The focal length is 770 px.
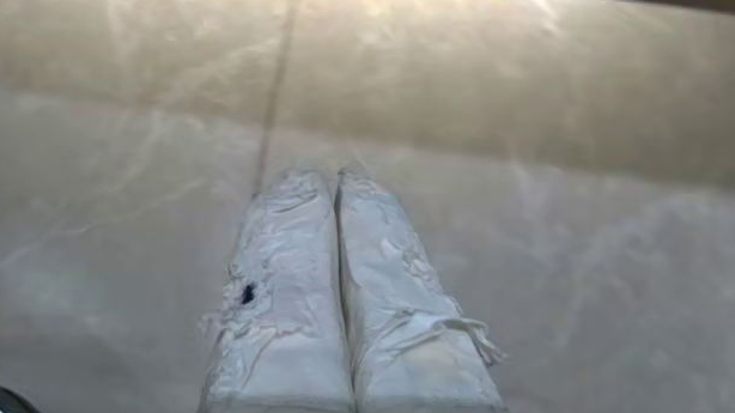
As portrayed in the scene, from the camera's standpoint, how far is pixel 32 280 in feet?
2.317

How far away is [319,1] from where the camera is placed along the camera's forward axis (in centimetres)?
81.3

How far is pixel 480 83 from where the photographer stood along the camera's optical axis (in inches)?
31.54

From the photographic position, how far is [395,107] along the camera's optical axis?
0.787 metres

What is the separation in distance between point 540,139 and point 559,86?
0.196 feet

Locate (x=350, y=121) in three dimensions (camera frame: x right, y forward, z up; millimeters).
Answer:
(-21, 779, 83)

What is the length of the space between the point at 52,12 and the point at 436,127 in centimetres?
41.2

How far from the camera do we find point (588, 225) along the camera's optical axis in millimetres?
768

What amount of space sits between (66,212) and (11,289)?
90 millimetres

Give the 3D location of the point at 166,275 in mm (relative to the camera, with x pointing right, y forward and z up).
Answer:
(-192, 720, -65)

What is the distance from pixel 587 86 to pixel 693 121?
10.6 cm

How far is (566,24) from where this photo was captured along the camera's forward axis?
2.717 ft

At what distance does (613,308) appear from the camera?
2.453 ft

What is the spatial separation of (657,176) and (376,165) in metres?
0.267

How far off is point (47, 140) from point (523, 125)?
0.470 metres

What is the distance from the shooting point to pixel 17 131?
74.5cm

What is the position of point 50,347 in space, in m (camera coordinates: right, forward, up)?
(-0.297, 0.691, -0.131)

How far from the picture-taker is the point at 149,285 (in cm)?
71.5
